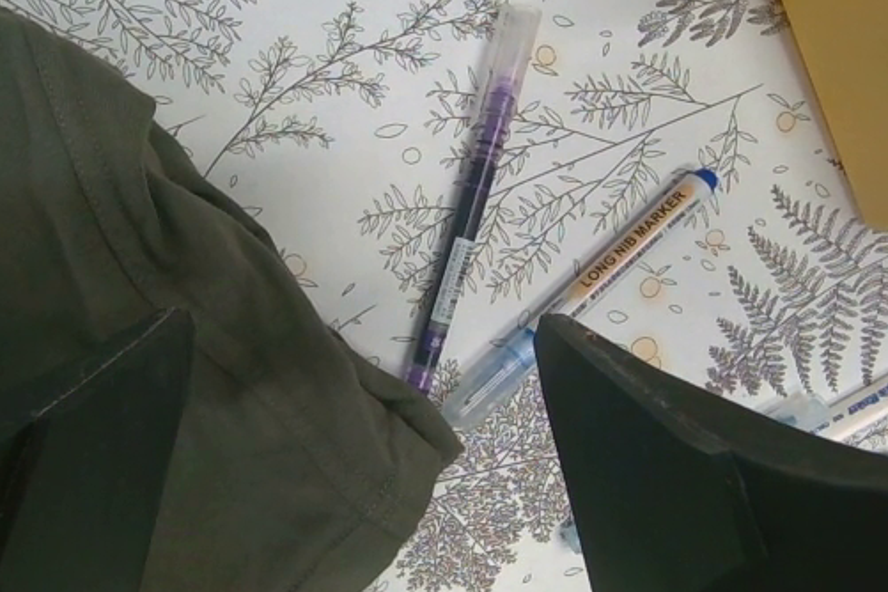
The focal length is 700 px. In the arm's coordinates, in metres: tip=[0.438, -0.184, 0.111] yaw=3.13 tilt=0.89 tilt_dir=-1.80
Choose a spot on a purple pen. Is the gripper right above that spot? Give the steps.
Purple pen: at (518, 23)
Where the gripper would land: (316, 301)
Gap right in the picture ≈ 0.073 m
Gap up in the picture ≈ 0.092 m
Picture right, in the arm's axes = (cos(yaw), sin(yaw)) = (cos(3.13), sin(3.13)) = (-1.000, 0.012)
Picture up, in the arm's axes = (-sin(yaw), cos(yaw)) = (-0.012, -1.000)
Move = gap right · picture right + gap up · picture up = 0.073 · (-1.000, 0.012) + 0.092 · (-0.012, -1.000) = (-0.074, -0.091) m
Target = tip + move = (0.438, -0.184) + (-0.074, -0.091) = (0.364, -0.275) m
Distance to move = √((-0.074)² + (-0.091)²) = 0.117 m
Lined up (within 0.02 m)? 0.117 ≥ 0.02, so no
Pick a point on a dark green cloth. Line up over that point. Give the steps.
Dark green cloth: at (11, 215)
Where the gripper would land: (316, 301)
Gap right in the picture ≈ -0.082 m
Gap up in the picture ≈ 0.025 m
Picture right, in the arm's axes = (cos(yaw), sin(yaw)) = (cos(3.13), sin(3.13)) = (-1.000, 0.012)
Picture up, in the arm's axes = (-sin(yaw), cos(yaw)) = (-0.012, -1.000)
Move = gap right · picture right + gap up · picture up = -0.082 · (-1.000, 0.012) + 0.025 · (-0.012, -1.000) = (0.082, -0.026) m
Target = tip + move = (0.438, -0.184) + (0.082, -0.026) = (0.520, -0.210) m
Distance to move = √(0.082² + (-0.026)²) = 0.086 m
Lined up before the move (within 0.02 m)? 0.086 ≥ 0.02, so no
